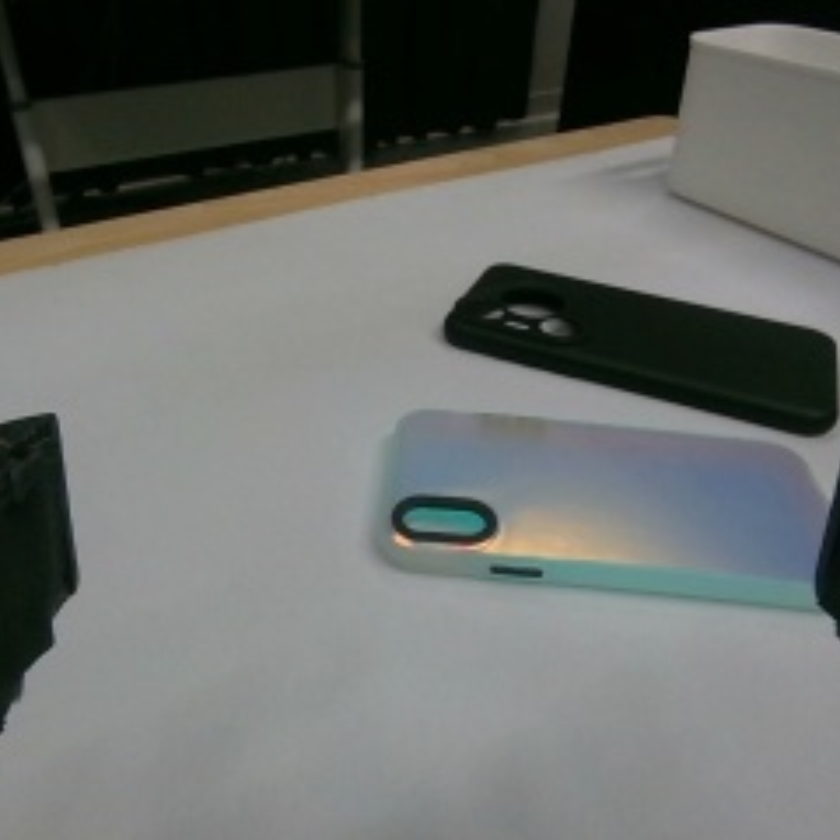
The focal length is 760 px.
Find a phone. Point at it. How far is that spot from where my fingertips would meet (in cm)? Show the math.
Where the fingertips would meet: pixel (439, 471), depth ≈ 11.4 cm
Phone: pixel (726, 362), depth ≈ 32.0 cm
Forward = object depth − fingertip depth = 32.0 − 11.4 = 20.6 cm
Right of the fingertips ≈ 13.9 cm
Down from the fingertips ≈ -3.2 cm
Total distance = √(forward² + right² + down²) = √(20.6² + 13.9² + (-3.2)²) = 25.1 cm
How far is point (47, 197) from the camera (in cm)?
160.3
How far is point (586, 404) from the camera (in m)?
0.31
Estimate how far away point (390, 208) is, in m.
0.48
